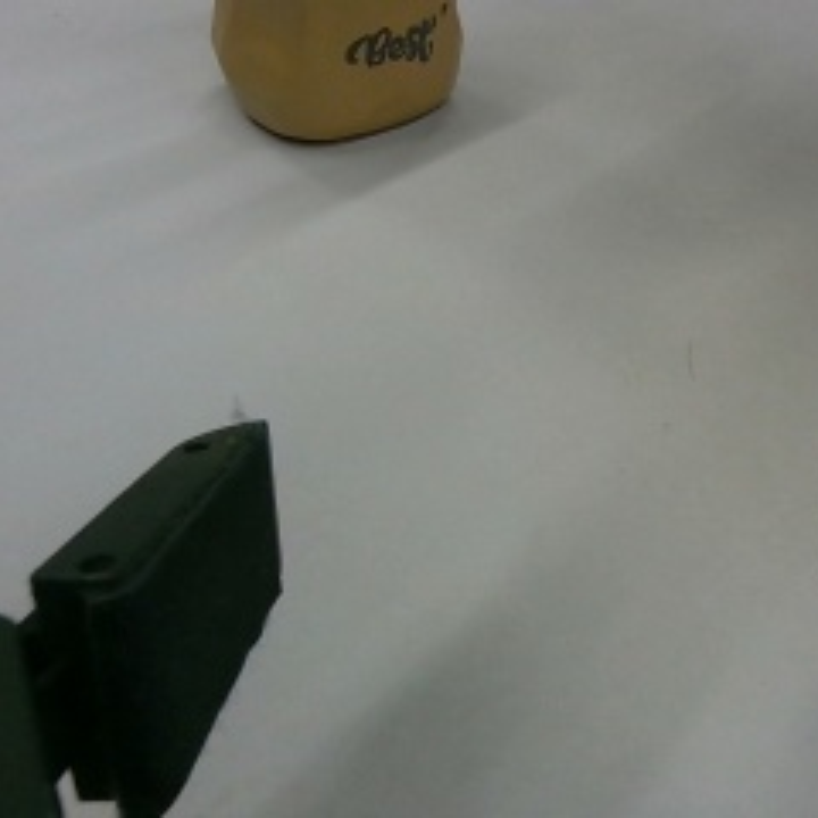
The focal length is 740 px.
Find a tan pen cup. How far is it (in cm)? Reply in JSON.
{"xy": [335, 63], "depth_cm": 22.8}
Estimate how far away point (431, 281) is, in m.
0.22
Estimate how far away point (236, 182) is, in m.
0.23
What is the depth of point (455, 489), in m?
0.17
